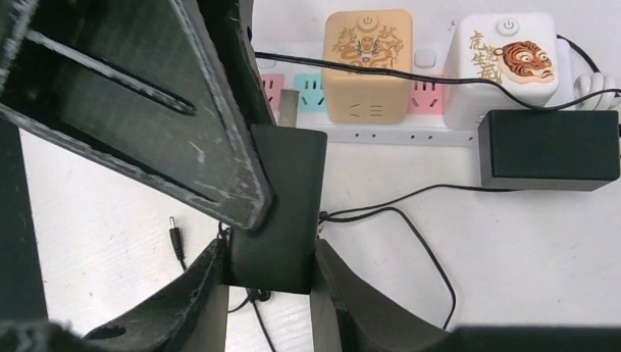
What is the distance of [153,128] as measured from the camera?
0.123 m

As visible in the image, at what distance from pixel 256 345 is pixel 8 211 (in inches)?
10.36

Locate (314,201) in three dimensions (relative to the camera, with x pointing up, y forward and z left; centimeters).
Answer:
(-0.8, 13.0, -0.1)

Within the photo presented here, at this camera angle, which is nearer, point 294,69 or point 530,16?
point 530,16

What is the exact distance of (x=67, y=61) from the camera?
0.417ft

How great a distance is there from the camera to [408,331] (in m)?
0.073

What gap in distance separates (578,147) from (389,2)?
21.1 centimetres

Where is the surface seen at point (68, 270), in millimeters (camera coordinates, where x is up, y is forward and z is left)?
(-81, 354, 206)

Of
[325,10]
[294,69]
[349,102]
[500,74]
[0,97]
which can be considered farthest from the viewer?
[325,10]

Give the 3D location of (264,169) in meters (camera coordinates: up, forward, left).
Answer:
(0.002, 0.129, 0.014)

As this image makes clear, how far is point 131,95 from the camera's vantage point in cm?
12.4

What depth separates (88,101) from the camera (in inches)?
5.01

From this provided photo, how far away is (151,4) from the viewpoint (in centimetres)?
12.1

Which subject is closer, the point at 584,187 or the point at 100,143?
the point at 100,143

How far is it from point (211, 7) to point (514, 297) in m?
0.271

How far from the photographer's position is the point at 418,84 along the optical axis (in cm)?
34.2

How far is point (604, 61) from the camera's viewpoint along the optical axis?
0.365 metres

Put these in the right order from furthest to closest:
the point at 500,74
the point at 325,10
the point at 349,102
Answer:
the point at 325,10, the point at 349,102, the point at 500,74

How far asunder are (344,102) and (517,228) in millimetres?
155

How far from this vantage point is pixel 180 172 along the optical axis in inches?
4.80

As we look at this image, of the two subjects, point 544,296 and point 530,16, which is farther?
point 544,296

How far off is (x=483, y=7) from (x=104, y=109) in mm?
362

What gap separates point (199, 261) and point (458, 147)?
28.1 centimetres
